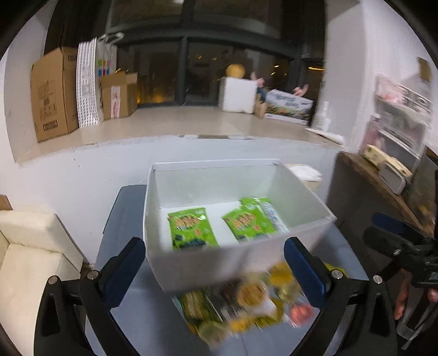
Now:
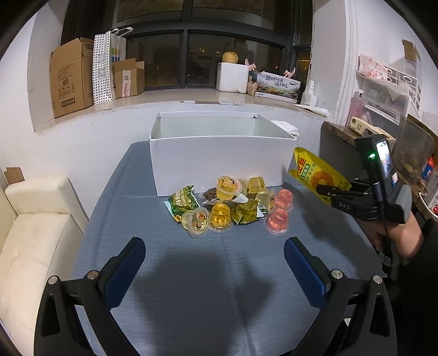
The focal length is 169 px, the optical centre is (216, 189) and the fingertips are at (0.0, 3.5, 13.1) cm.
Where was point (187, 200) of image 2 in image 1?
[204, 311]
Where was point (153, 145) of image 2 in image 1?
[153, 262]
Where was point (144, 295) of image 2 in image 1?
out of view
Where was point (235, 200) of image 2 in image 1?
[260, 309]
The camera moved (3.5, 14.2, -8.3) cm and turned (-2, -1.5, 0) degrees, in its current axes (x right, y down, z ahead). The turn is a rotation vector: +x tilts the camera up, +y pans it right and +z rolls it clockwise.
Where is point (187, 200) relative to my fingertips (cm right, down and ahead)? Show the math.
Same point in image 1: (204, 311)
Lens distortion: too large to triangulate
Depth by eye: about 27.7 cm
Right of the camera = (x - centre x) * depth / focal length = (187 - 216) * 27.7 / 169 = -4.8 cm
Down from the camera = (y - centre y) * depth / focal length = (200 - 189) * 27.7 / 169 = 1.8 cm
Offset = (right, down, depth) - fingertips = (-4.8, 1.8, 27.7) - (0.0, 3.5, 13.1) = (-4.8, -1.7, 14.6) cm
Would closing now pinch that exact spot? no
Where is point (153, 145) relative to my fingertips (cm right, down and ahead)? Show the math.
Same point in image 1: (153, 262)
Lens distortion: too large to triangulate
Depth by eye: about 25.3 cm
Right of the camera: about -10.1 cm
Down from the camera: about -7.1 cm
Offset = (right, down, depth) - fingertips = (-10.1, -7.1, 25.3) - (0.0, 3.5, 13.1) = (-10.1, -10.6, 12.2) cm
Would closing now pinch that exact spot? no
